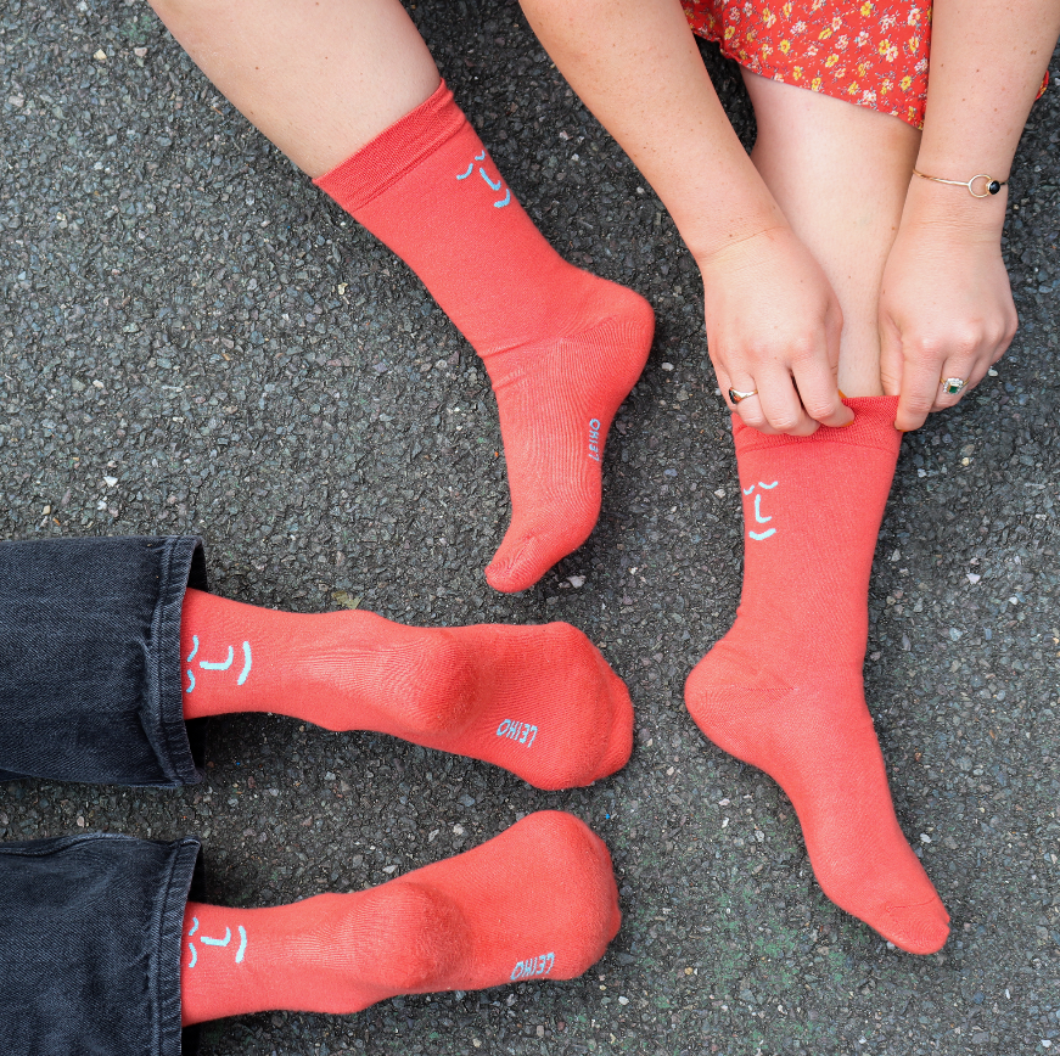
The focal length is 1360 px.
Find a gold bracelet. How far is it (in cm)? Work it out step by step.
Position in the image: (970, 184)
Endpoints: (913, 174), (1004, 185)
Size in the image = sqrt((1004 - 913)^2 + (185 - 174)^2) = 92 px
True size ≈ 5.6 cm
Depth = focal length * true size / size in the image = 1360 * 5.6 / 92 = 82.8 cm
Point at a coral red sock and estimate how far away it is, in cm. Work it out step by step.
Position in the image: (817, 664)
Endpoints: (788, 441), (851, 913)
Size in the image = sqrt((851 - 788)^2 + (913 - 441)^2) = 476 px
True size ≈ 30.7 cm
Depth = focal length * true size / size in the image = 1360 * 30.7 / 476 = 87.7 cm
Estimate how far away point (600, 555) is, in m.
0.947
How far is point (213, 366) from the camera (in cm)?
96.4
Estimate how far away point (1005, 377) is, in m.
0.929
